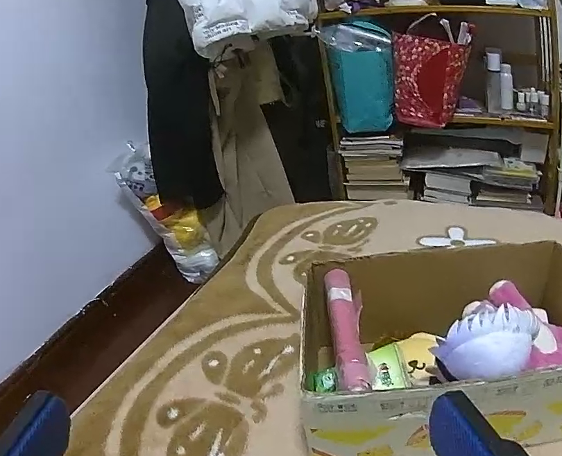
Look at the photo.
### What's the camera's distance to the pink plush at x=551, y=339? I need it in mm.
276 mm

### How far from the camera would you say the pink roll at x=347, y=332 is? I need it in mm.
302 mm

### How much is the distance from the pink roll at x=347, y=332 to the pink plush at x=551, y=339? I need it in mm.
166 mm

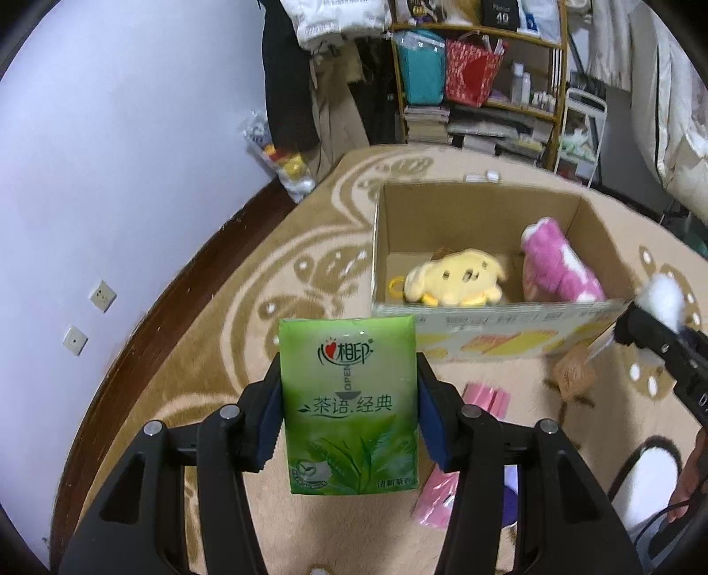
### What's the camera's distance to the green tissue pack at x=349, y=407? I need it in mm.
93 mm

### How far from the camera would you say the open box at x=482, y=207 is? I need it in mm.
259 mm

### How much is the distance from the green tissue pack at x=349, y=407 to the open box at x=482, y=207? I need it in mm.
255 mm

